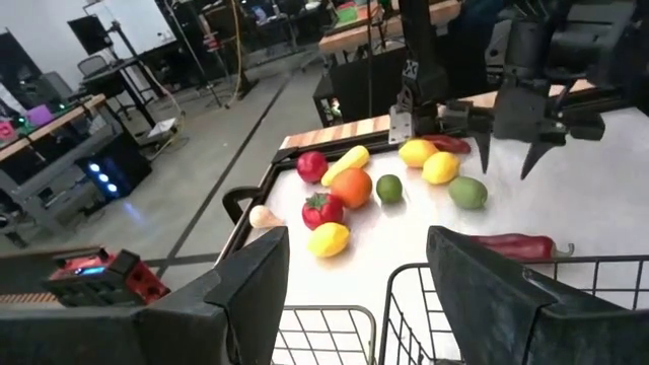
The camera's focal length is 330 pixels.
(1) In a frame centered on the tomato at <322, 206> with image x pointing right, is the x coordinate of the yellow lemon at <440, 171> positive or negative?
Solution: Positive
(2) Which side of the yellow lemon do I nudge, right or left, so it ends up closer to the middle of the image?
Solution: Right
